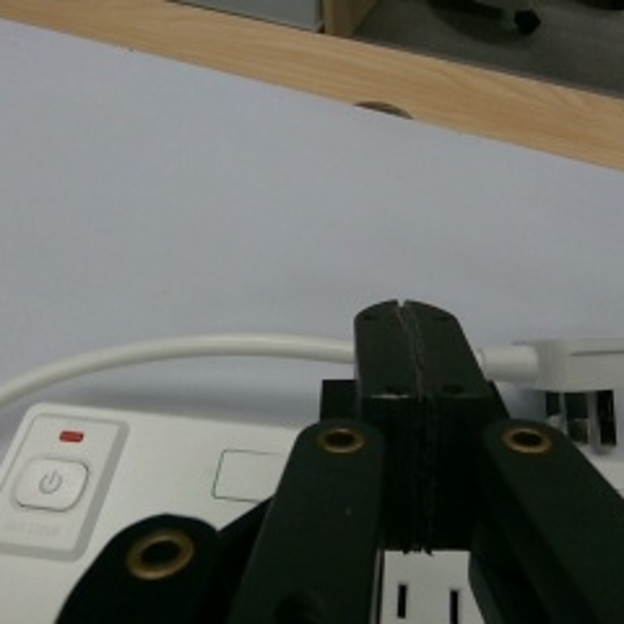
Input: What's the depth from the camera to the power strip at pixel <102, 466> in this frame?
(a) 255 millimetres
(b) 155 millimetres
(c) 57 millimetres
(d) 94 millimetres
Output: b
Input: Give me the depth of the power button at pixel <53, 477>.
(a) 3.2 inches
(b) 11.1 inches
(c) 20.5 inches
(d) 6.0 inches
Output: d
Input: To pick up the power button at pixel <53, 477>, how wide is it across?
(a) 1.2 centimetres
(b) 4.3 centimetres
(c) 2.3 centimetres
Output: a
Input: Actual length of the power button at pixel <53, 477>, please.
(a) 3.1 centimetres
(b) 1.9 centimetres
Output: b
